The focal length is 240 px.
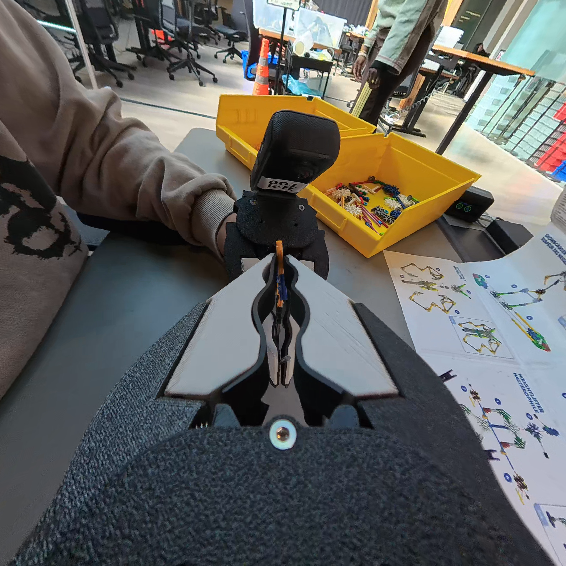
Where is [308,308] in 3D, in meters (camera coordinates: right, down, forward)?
(0.010, 0.010, 0.094)

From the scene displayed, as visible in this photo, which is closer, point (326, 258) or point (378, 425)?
point (378, 425)

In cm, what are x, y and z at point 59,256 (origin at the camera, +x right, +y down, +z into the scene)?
(-23.4, -2.7, 24.8)

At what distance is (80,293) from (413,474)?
1.087 ft

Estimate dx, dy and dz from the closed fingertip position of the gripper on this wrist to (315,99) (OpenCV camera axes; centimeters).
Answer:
(8.6, -46.8, 47.3)

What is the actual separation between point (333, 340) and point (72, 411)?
23.6 cm

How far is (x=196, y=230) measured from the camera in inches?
11.85

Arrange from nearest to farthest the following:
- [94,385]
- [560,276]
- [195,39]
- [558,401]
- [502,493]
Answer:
[502,493] < [94,385] < [558,401] < [560,276] < [195,39]

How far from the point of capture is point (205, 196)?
11.30 inches

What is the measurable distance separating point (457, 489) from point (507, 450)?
295 mm

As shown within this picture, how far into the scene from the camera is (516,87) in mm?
4055

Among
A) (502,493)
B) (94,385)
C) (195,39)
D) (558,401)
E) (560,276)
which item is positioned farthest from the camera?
(195,39)

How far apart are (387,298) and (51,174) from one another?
1.435 feet

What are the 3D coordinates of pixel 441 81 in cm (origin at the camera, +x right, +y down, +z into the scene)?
(267.0, -338.4, 399.4)

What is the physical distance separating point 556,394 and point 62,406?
0.508 meters

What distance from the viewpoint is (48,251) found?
237mm

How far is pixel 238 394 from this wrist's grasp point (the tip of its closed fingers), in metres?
0.098

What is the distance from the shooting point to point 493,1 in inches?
177.28

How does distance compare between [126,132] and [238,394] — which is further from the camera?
[126,132]

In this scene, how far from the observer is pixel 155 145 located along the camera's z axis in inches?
11.24

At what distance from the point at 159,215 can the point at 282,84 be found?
2663 millimetres

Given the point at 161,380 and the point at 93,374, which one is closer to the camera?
the point at 161,380

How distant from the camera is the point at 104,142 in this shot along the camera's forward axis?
0.871 feet

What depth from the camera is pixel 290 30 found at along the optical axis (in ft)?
6.823

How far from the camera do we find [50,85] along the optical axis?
0.240 metres

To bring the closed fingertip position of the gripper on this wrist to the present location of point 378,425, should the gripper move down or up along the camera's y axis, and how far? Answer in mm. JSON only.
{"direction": "down", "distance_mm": 49}

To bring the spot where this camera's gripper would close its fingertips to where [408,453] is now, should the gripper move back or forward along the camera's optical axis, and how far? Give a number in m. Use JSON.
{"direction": "back", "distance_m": 0.104}
